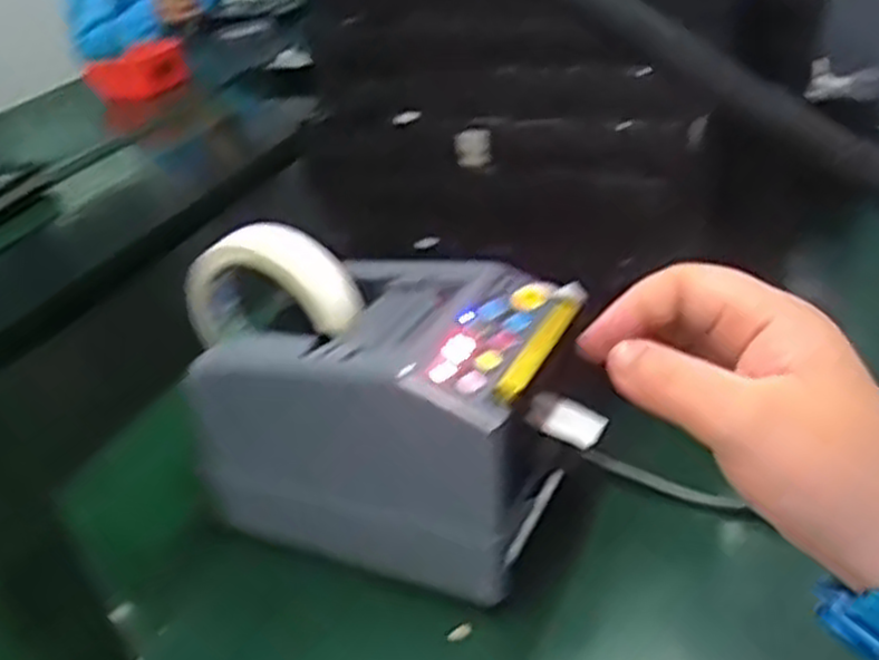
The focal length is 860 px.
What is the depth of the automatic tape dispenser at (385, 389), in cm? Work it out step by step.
Endpoints: (187, 382), (558, 448)
Physical span ≈ 19.6 cm
Span in pixels = √((558 − 187)² + (448 − 382)²) = 377 px
Depth = focal length × physical span / span in pixels = 860 × 19.6 / 377 = 44.7 cm
